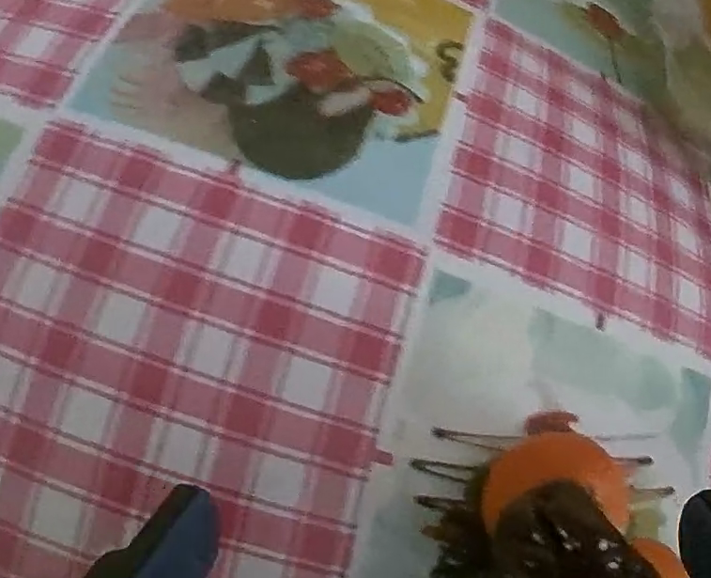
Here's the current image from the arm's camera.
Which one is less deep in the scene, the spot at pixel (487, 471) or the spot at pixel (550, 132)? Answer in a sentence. Comparing how far the spot at pixel (487, 471) and the spot at pixel (550, 132) are from the camera, the nearer is the spot at pixel (487, 471).
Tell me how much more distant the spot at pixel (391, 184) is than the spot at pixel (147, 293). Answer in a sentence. The distance from the camera to the spot at pixel (391, 184) exceeds that to the spot at pixel (147, 293) by 1.1 inches.
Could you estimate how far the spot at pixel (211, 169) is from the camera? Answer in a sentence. The z-distance from the camera to the spot at pixel (211, 169) is 6.2 inches.
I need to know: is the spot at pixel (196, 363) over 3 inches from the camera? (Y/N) Y
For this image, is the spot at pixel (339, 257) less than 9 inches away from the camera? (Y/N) Y
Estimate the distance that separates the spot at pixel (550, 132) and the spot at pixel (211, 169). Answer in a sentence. As the crow flies, the spot at pixel (550, 132) to the spot at pixel (211, 169) is 4.8 inches.
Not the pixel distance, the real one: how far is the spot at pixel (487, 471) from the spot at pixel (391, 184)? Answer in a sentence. The 3D distance between the spot at pixel (487, 471) and the spot at pixel (391, 184) comes to 3.5 inches.
